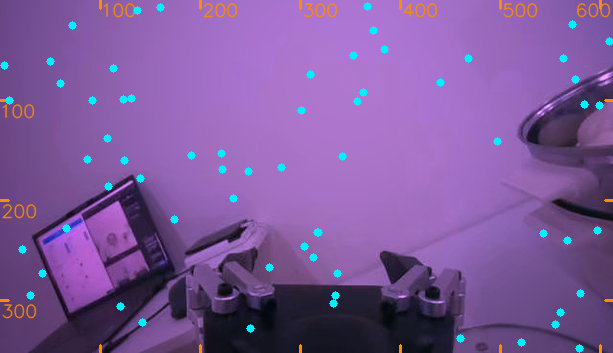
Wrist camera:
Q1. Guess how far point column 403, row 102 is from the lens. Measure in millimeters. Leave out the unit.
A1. 618

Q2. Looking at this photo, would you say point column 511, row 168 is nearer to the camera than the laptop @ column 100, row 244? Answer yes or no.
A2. Yes

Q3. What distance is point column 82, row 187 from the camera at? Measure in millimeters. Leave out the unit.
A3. 788

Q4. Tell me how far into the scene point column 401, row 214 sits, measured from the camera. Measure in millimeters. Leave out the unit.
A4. 669

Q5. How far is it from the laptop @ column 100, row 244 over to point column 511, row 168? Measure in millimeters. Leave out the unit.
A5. 949

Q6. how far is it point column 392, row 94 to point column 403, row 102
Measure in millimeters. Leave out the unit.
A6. 27

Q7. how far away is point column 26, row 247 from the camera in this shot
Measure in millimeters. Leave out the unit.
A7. 859

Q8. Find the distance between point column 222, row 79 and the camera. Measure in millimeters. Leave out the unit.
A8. 665

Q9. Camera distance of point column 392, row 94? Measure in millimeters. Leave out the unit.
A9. 617

